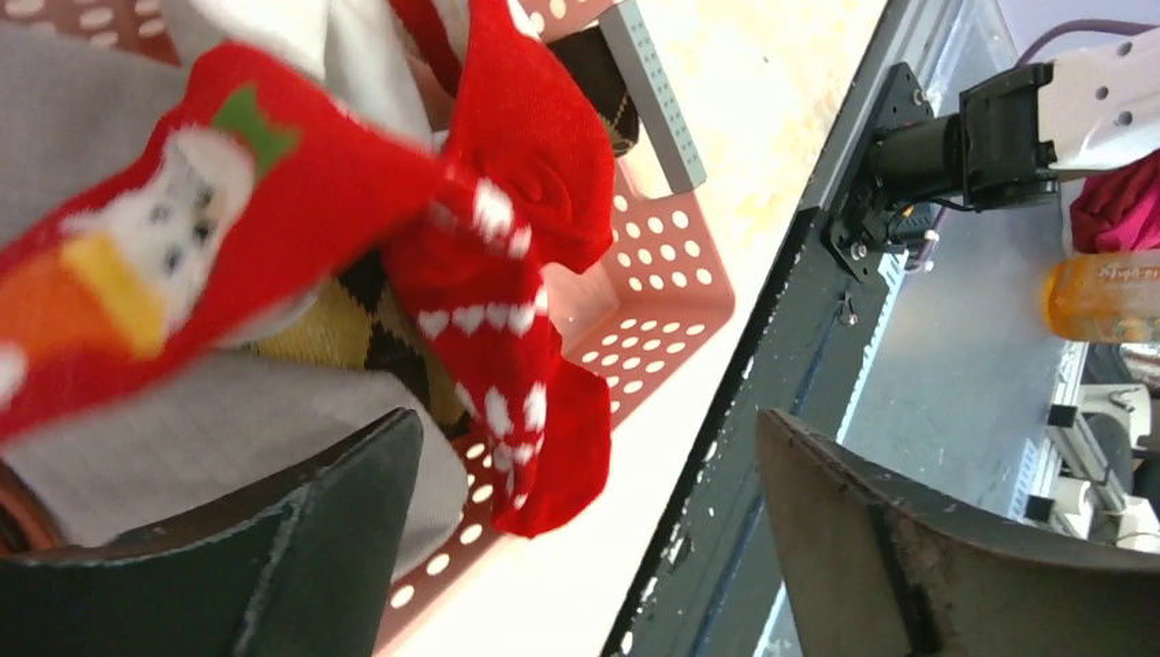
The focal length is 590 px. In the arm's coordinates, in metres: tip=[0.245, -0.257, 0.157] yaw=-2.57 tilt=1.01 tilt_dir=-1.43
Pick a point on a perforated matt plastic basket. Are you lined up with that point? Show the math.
Perforated matt plastic basket: pixel (657, 288)
Going straight down, the gripper lands at: (547, 397)
Gap right in the image ≈ 0.114 m
Gap up in the image ≈ 0.042 m
Image right, in the arm's axes = (cos(yaw), sin(yaw)) = (cos(-2.57), sin(-2.57)) = (-0.841, -0.541)
Image up, in the arm's axes = (-sin(yaw), cos(yaw)) = (0.541, -0.841)
Move = gap right × image right + gap up × image up = 0.114 × (-0.841, -0.541) + 0.042 × (0.541, -0.841) = (-0.073, -0.097) m
New position = tip + move = (0.245, -0.257) + (-0.073, -0.097) = (0.172, -0.354) m
Distance to move = √((-0.073)² + (-0.097)²) = 0.121 m
Lined up (within 0.02 m)? 0.121 ≥ 0.02, so no
